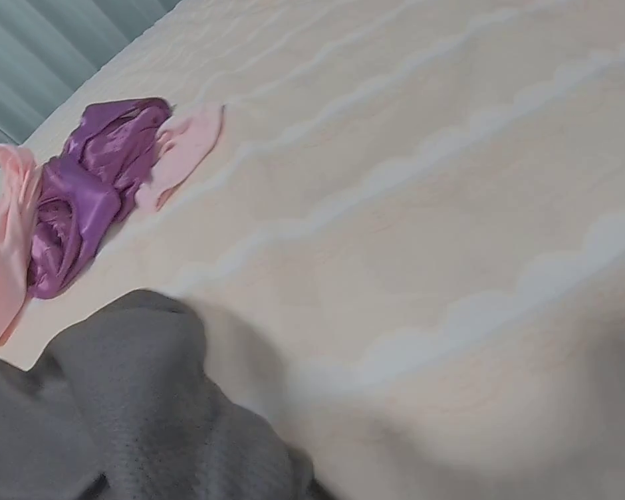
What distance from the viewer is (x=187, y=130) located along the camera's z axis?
26.4 cm

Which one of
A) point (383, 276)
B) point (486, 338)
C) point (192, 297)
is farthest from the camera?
point (192, 297)

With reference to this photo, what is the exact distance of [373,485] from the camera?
0.095 meters

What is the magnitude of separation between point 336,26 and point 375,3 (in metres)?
0.043

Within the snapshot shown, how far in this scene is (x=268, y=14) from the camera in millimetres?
385

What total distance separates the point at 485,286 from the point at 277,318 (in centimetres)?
7.9

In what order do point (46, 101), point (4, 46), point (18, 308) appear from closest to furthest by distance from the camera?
point (18, 308), point (4, 46), point (46, 101)

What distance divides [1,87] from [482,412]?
6.133 feet

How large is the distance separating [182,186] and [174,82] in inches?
9.36

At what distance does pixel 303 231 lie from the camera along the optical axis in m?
0.166

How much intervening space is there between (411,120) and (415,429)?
5.73 inches

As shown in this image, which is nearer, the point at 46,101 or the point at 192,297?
the point at 192,297

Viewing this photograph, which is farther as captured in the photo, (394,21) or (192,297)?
(394,21)

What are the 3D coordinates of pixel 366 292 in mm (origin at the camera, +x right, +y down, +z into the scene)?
(21, 16, 137)

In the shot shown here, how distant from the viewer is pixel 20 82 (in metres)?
1.077

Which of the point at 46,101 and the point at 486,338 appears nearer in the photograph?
the point at 486,338

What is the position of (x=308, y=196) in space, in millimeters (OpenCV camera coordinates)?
(-1, -27, 179)

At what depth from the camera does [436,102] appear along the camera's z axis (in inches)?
7.16

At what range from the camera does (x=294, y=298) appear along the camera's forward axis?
0.146 metres

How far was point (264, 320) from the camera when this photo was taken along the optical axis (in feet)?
0.474

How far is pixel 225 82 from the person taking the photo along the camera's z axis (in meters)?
0.307

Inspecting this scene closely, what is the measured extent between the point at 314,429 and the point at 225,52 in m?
0.394

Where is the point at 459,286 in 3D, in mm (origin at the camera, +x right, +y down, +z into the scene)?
(53, 12, 125)
